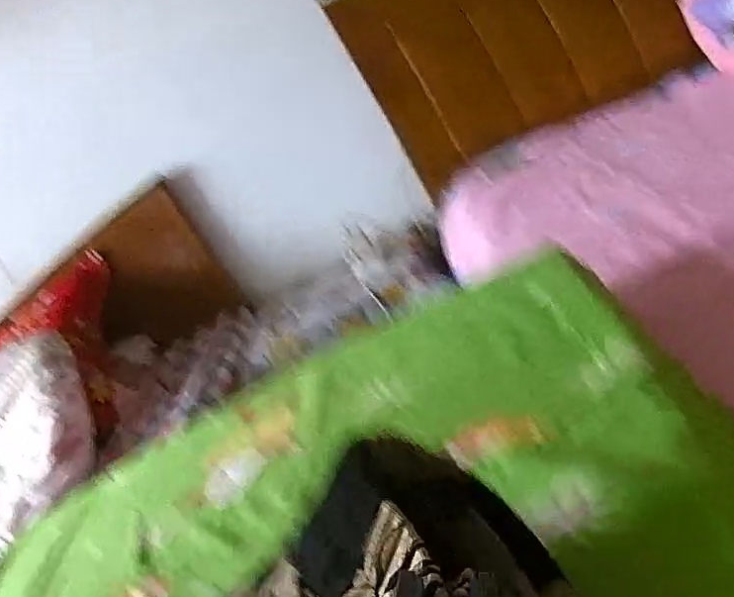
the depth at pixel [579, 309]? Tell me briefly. Roughly 44.6 cm.
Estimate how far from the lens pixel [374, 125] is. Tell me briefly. About 165.0 cm from the camera.
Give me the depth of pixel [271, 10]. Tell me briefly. 153.4 cm or so.
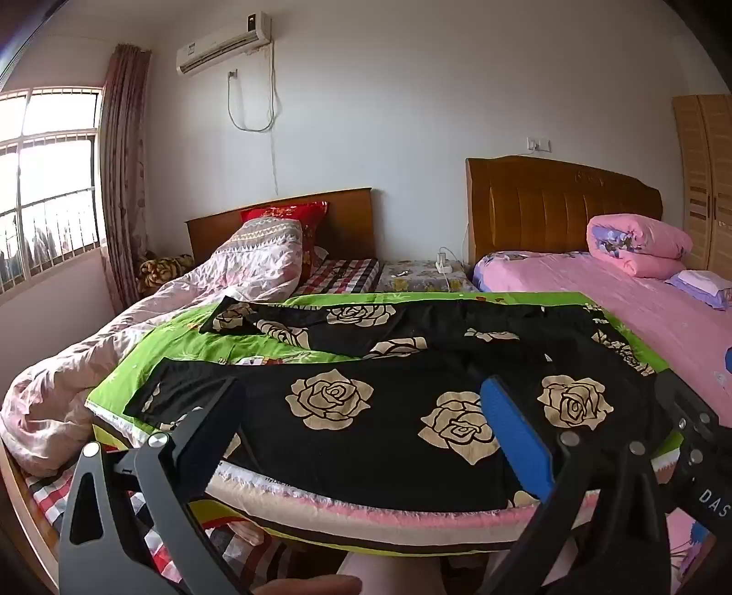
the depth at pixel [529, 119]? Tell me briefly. Roughly 135.2 cm.
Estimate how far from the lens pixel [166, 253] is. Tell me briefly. About 207.9 cm from the camera.
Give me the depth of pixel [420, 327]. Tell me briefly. 54.3 cm or so.
